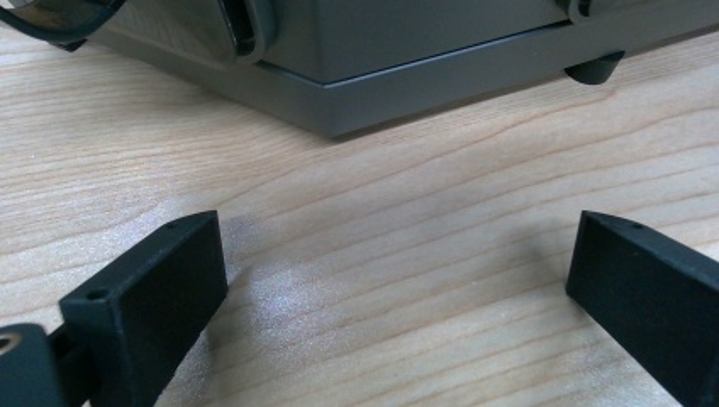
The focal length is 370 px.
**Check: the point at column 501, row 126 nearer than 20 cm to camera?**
yes

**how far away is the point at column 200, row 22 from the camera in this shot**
7.1 cm

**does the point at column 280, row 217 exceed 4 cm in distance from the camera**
yes

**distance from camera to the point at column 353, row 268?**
9.1 cm

